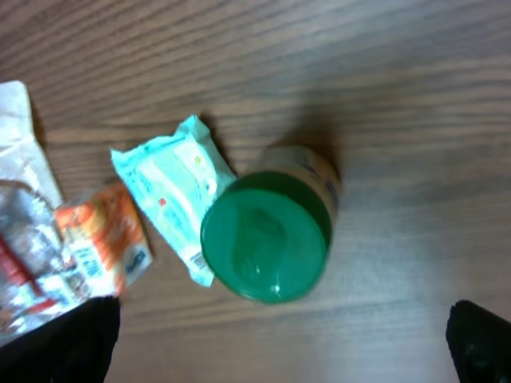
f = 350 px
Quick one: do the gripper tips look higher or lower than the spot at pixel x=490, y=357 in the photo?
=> Higher.
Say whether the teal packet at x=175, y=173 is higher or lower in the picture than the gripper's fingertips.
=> Higher.
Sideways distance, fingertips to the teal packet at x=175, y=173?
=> 7.4 cm to the left.
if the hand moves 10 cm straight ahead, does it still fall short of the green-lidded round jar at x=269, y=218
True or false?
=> False.
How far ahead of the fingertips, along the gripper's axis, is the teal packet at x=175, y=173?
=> Approx. 14.2 cm.
